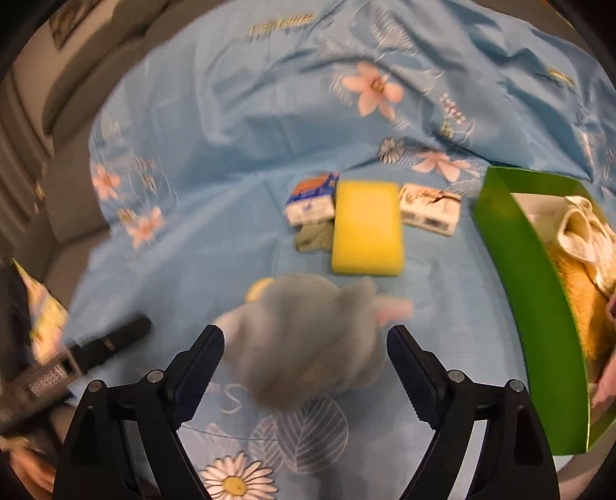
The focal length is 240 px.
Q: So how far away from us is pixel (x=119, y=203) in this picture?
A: About 42.5 cm
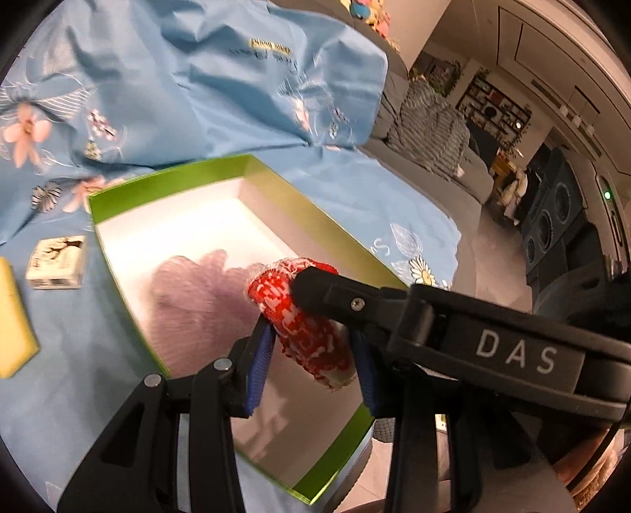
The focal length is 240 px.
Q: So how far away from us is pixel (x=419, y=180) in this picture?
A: About 81.0 cm
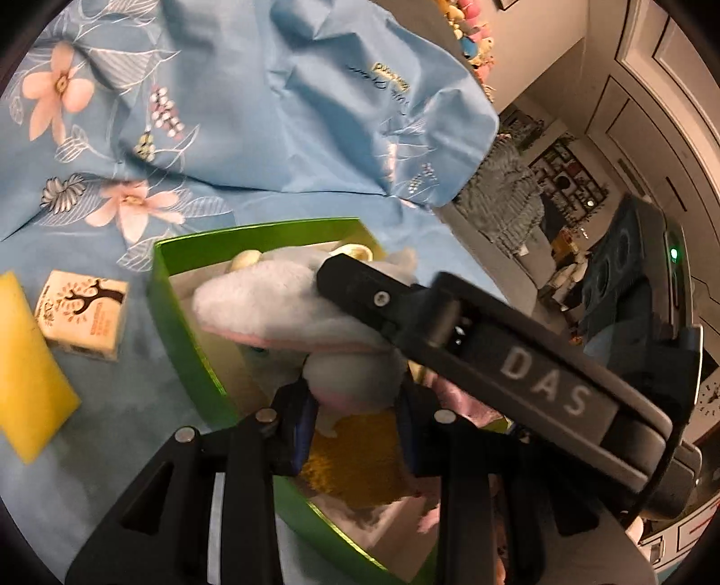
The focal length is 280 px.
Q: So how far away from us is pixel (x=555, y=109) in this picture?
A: About 269.6 cm
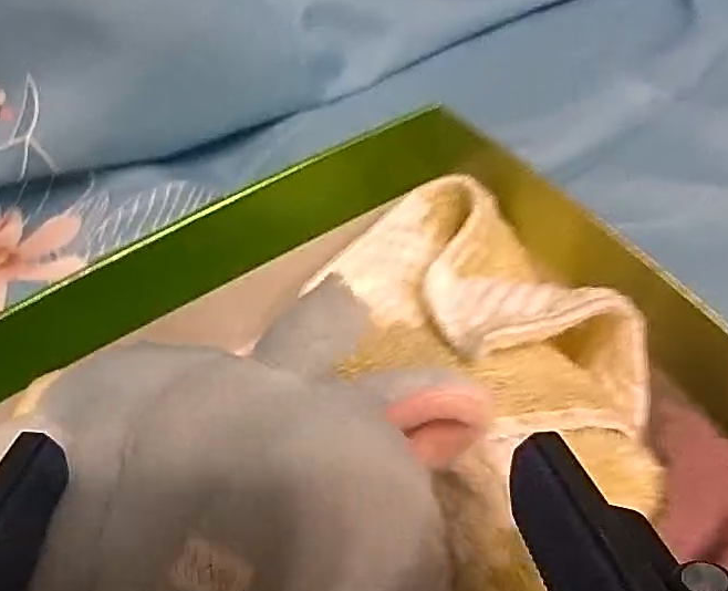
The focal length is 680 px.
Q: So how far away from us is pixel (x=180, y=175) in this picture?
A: About 35.3 cm
